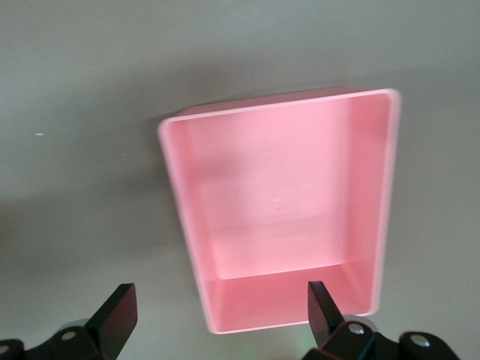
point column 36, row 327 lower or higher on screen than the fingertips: Lower.
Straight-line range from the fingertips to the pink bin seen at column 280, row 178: 0.284 m.
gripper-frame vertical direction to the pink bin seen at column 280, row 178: Up.
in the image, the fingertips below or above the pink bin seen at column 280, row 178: Below.
